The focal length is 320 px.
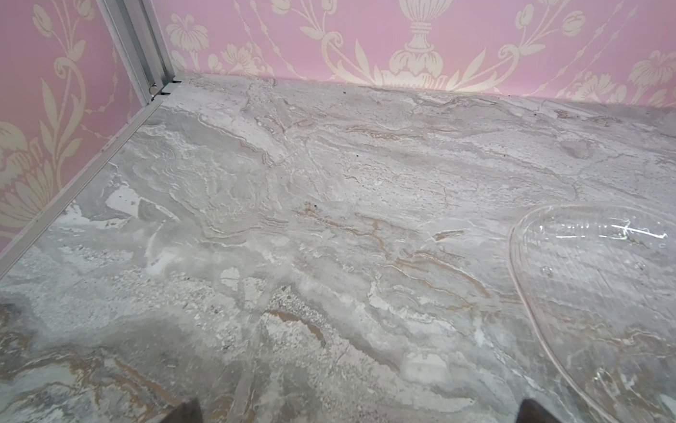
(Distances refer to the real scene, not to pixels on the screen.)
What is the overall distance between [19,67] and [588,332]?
455 mm

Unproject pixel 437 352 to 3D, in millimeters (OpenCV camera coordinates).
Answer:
(54, 71, 168)

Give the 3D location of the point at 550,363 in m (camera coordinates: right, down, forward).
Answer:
(0.114, 0.076, 0.162)

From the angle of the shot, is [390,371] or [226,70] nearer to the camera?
[390,371]

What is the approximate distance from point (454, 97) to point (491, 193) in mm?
155

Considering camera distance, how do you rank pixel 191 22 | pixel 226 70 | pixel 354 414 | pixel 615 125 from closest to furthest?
pixel 354 414
pixel 615 125
pixel 191 22
pixel 226 70

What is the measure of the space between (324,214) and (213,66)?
0.298 m

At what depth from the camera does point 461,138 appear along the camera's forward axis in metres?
0.310

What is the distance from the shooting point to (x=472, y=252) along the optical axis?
0.702 ft

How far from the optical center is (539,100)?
365mm

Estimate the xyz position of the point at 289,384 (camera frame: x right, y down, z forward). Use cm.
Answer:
(-2.4, 8.0, 15.8)

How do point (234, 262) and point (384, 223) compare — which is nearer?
point (234, 262)

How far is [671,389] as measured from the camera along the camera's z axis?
151 mm

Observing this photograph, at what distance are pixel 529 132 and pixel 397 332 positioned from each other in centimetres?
25.3

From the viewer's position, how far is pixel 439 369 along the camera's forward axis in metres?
0.161

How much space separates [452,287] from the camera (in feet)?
0.642

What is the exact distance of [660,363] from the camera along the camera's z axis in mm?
160

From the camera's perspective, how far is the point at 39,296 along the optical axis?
194mm

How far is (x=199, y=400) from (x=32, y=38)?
1.069ft

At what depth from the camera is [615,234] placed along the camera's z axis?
22.4 centimetres

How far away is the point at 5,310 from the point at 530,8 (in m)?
0.494

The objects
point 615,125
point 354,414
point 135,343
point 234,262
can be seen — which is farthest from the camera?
point 615,125
